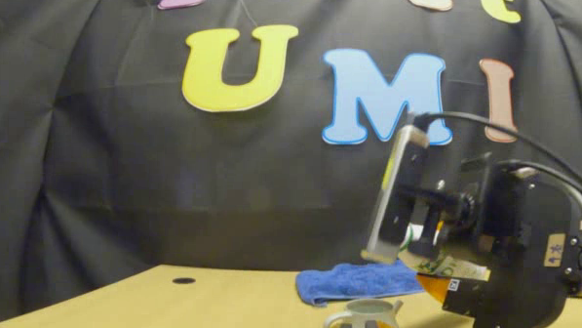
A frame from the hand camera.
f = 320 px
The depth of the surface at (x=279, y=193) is 0.83 meters.
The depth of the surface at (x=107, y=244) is 0.84 meters.
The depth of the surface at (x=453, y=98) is 0.84 meters.
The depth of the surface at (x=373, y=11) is 0.92 meters.
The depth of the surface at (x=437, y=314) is 0.42 meters.
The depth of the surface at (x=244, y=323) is 0.44 meters.
